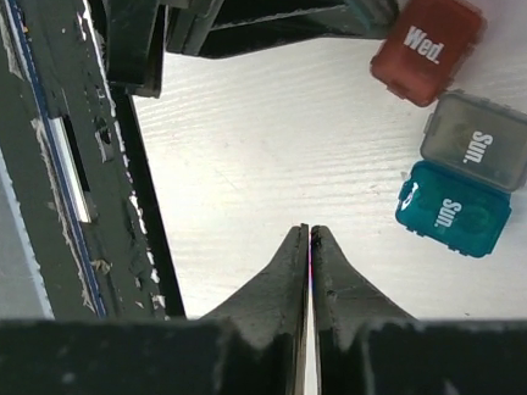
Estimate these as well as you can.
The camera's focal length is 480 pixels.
Operator: left or right of the jaws: the small grey cube-shaped box at (477,137)
Robot: right
Operator: Operator check: the red box at (436,32) left or right of TCP?
Robot: right
Operator: how far forward must the claw go to be level with the red box at (436,32)
Robot: 7 cm
Operator: What distance is the small grey cube-shaped box at (477,137) from the camera at?
Robot: 17 cm
